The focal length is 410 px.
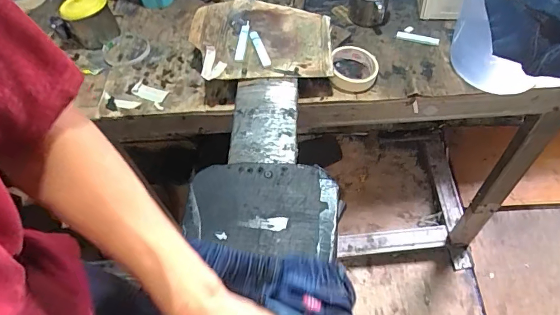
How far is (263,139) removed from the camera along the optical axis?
61.1 cm

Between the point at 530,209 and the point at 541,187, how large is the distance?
0.10m

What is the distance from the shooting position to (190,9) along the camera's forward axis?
2.778 ft

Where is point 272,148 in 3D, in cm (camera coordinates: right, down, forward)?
(-0.9, -1.4, 60.3)

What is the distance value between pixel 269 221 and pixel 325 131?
102.0cm

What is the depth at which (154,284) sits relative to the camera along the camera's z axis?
436 millimetres

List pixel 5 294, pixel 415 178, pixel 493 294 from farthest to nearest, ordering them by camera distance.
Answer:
1. pixel 415 178
2. pixel 493 294
3. pixel 5 294

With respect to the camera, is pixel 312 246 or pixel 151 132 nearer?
pixel 312 246

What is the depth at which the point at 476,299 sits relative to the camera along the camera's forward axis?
4.205 feet

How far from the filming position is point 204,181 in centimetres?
57.5

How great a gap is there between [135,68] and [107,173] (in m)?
0.42

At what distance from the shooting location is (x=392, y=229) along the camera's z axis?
1.42 m

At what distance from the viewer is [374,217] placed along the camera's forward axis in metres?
1.44

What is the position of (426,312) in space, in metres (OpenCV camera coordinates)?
(0.463, 0.486, 1.290)

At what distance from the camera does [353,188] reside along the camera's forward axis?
1.46 m

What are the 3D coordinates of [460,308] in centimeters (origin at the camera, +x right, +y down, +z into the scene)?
(57.3, 47.6, 127.9)

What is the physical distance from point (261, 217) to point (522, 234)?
1.20 m

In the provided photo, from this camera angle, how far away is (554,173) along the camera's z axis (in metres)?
1.44

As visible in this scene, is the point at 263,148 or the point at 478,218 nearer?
the point at 263,148

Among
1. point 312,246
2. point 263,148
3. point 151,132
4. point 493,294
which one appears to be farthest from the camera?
point 493,294

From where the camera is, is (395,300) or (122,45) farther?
(395,300)

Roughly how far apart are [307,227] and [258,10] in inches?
16.43

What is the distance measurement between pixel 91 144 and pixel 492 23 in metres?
0.50
